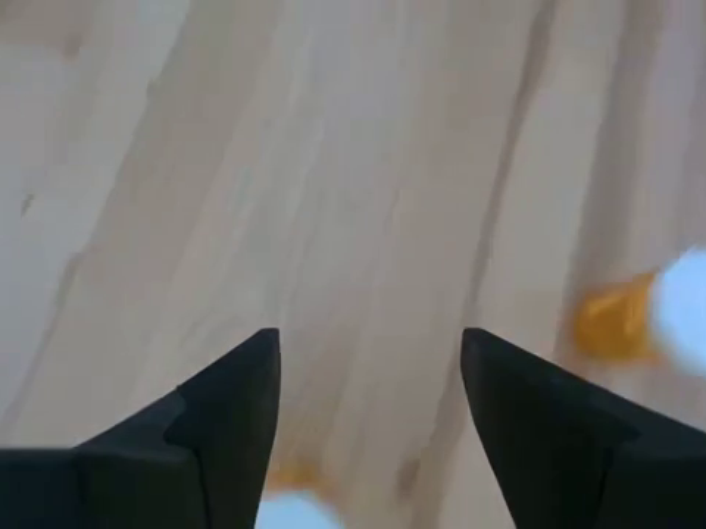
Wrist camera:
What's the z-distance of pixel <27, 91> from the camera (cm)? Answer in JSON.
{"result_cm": 24.1}
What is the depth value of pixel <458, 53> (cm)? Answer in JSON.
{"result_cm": 26.9}
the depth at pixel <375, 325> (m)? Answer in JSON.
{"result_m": 0.233}
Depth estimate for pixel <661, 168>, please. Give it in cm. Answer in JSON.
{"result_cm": 26.6}
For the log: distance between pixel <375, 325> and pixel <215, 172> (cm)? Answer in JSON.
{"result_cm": 11.3}
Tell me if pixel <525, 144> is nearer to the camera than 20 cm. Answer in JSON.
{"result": false}
